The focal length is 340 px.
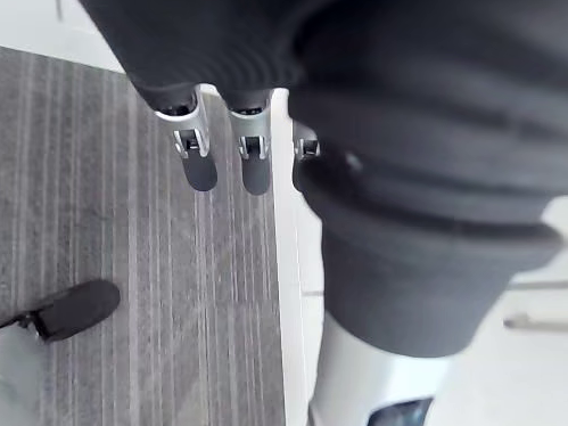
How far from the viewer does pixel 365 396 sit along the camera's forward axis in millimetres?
65

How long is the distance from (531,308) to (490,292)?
23.8 cm

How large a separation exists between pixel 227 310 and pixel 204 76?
1.992 ft

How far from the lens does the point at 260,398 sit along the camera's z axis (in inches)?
26.10

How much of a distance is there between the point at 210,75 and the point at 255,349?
652mm

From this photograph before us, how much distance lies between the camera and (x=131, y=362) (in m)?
0.573

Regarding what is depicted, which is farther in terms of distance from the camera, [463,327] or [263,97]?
[263,97]

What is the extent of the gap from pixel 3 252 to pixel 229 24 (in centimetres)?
61.0

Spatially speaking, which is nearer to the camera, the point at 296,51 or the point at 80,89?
the point at 296,51

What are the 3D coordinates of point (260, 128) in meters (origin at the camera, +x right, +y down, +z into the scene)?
(-0.011, -0.039, 0.161)

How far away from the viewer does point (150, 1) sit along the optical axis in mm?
67

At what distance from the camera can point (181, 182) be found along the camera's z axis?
64.5 centimetres

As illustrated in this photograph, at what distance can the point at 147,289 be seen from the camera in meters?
0.602

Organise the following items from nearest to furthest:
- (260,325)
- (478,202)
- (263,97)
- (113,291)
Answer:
(478,202) → (263,97) → (113,291) → (260,325)

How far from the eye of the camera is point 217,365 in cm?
63.5

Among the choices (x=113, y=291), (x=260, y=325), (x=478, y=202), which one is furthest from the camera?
(x=260, y=325)

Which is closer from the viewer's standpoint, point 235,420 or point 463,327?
point 463,327

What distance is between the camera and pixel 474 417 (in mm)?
286

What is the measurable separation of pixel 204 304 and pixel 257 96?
0.556 metres

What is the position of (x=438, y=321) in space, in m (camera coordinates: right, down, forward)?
(0.029, 0.020, 0.062)

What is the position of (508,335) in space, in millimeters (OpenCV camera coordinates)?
(180, 98, 259)

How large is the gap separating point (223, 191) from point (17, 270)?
0.327 m

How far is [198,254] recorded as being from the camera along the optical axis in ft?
2.102
